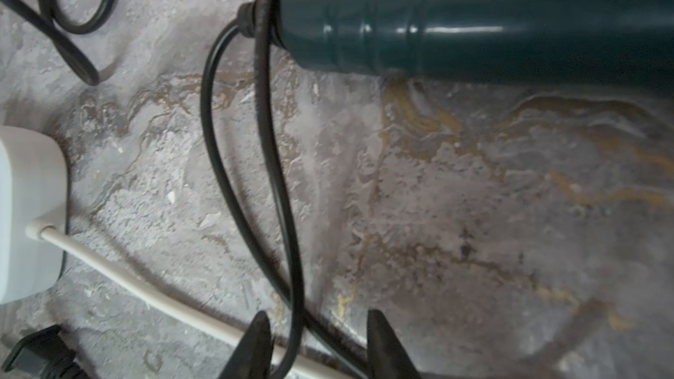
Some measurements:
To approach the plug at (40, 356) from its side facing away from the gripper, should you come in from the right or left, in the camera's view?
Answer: left
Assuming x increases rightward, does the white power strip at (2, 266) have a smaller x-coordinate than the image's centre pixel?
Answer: yes
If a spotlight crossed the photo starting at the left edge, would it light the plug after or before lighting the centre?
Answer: before
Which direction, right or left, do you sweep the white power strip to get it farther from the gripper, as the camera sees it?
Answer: left
